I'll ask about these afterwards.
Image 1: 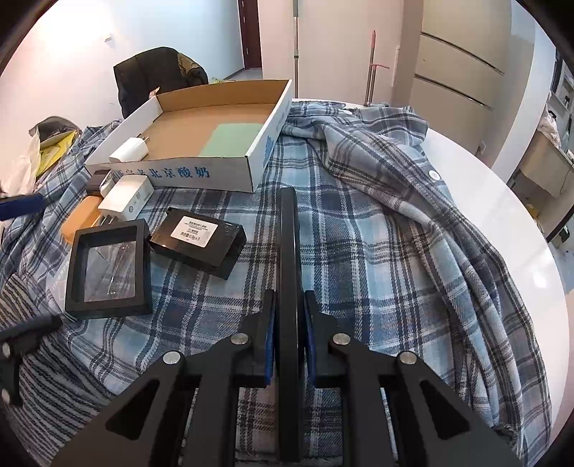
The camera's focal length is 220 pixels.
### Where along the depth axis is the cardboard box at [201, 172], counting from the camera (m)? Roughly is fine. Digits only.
0.17

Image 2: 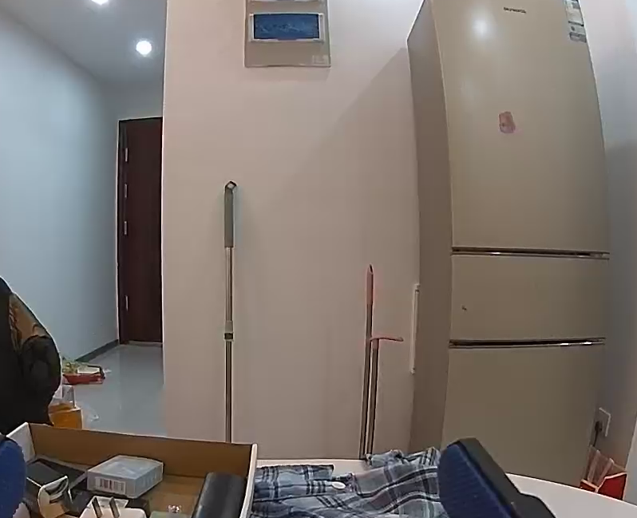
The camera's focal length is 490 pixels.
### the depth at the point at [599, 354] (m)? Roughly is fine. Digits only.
1.29

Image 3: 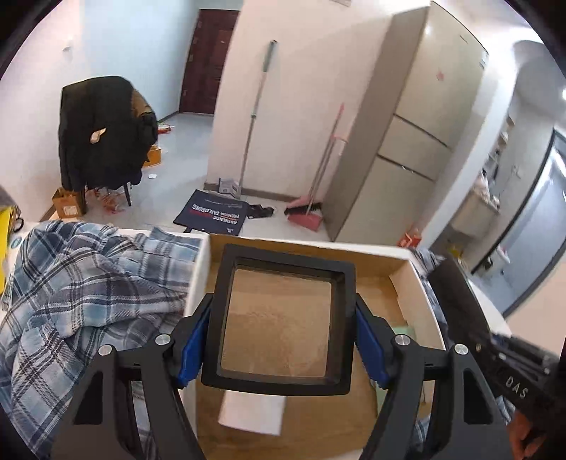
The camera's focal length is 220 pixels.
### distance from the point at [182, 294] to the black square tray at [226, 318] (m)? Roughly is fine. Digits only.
0.11

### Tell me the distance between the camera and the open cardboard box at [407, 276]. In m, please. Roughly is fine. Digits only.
0.23

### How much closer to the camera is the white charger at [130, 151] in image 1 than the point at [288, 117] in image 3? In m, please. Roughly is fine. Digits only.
1.07

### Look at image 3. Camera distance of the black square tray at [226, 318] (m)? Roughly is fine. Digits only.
0.09

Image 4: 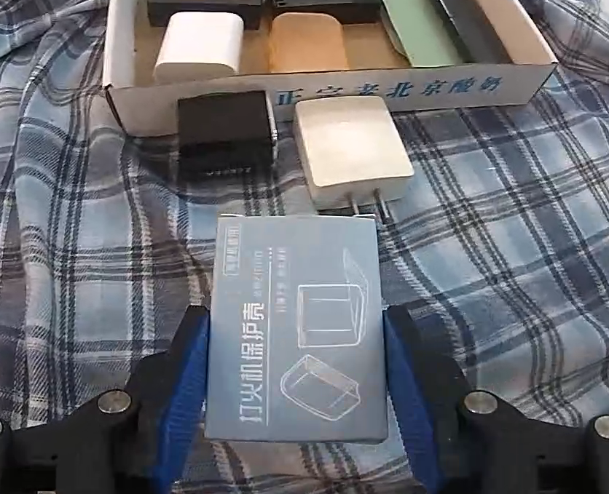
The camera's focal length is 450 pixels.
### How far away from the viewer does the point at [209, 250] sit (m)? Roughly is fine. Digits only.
0.18

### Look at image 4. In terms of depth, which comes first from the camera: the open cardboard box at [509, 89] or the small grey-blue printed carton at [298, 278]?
small grey-blue printed carton

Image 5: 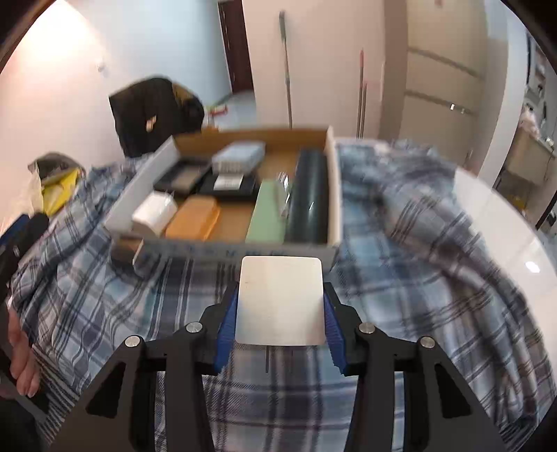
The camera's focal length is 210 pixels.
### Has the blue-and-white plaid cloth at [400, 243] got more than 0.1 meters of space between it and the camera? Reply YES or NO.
YES.

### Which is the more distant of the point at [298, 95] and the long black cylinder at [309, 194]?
point at [298, 95]

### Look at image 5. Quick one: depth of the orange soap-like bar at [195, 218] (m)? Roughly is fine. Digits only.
0.20

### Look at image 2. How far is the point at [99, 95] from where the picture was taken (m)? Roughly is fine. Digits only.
3.93

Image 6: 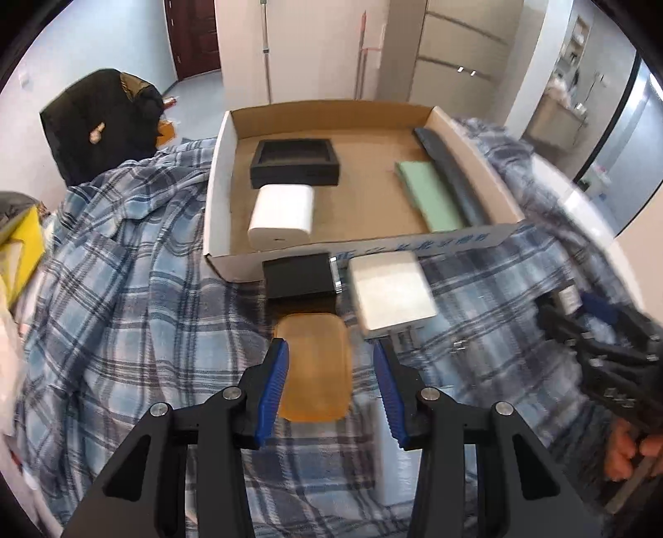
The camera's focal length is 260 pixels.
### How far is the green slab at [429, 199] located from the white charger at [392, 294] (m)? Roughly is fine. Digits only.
0.11

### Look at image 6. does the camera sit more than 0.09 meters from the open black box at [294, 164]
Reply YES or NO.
YES.

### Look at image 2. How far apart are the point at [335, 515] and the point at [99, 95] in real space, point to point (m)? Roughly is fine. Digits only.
4.41

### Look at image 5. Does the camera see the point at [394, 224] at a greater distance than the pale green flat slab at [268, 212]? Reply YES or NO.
NO.

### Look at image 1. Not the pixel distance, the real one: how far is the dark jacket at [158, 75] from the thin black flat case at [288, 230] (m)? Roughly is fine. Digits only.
1.50

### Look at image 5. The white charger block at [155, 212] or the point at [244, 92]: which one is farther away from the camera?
point at [244, 92]

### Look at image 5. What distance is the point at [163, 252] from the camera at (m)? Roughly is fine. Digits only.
0.19

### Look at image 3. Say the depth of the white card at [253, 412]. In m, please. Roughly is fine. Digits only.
0.11

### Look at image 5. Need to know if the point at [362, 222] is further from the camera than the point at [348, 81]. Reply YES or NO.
NO.

